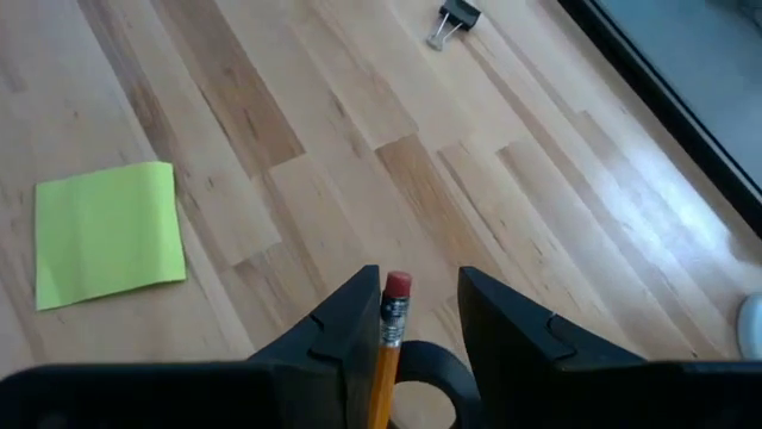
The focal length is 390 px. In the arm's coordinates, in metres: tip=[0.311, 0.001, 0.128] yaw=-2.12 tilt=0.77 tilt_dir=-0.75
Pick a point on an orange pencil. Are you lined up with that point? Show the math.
Orange pencil: at (382, 379)
Where the gripper would land if lowered vertically: (362, 332)
Gap right in the image ≈ -0.012 m (measured in the arm's xy plane; from this camera angle, the point appears right of the landing spot)
Gap up in the image ≈ -0.025 m
Image right, in the arm's axes = (cos(yaw), sin(yaw)) = (cos(-2.12), sin(-2.12)) = (-0.522, -0.853)
Image up, in the arm's axes = (-sin(yaw), cos(yaw)) = (0.853, -0.522)
Move = gap right × image right + gap up × image up = -0.012 × (-0.522, -0.853) + (-0.025) × (0.853, -0.522) = (-0.015, 0.023) m
New position = tip + move = (0.311, 0.001) + (-0.015, 0.023) = (0.296, 0.024) m
Distance to move = √((-0.015)² + 0.023²) = 0.027 m
Lined up (within 0.02 m)? 0.027 ≥ 0.02, so no
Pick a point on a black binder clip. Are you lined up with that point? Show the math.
Black binder clip: at (467, 18)
Where the gripper would land if lowered vertically: (362, 332)
Gap right in the image ≈ 0.088 m
Gap up in the image ≈ 0.277 m
Image right, in the arm's axes = (cos(yaw), sin(yaw)) = (cos(-2.12), sin(-2.12)) = (-0.522, -0.853)
Image up, in the arm's axes = (-sin(yaw), cos(yaw)) = (0.853, -0.522)
Move = gap right × image right + gap up × image up = 0.088 × (-0.522, -0.853) + 0.277 × (0.853, -0.522) = (0.190, -0.220) m
New position = tip + move = (0.311, 0.001) + (0.190, -0.220) = (0.501, -0.219) m
Distance to move = √(0.190² + (-0.220)²) = 0.291 m
Lined up (within 0.02 m)? 0.291 ≥ 0.02, so no
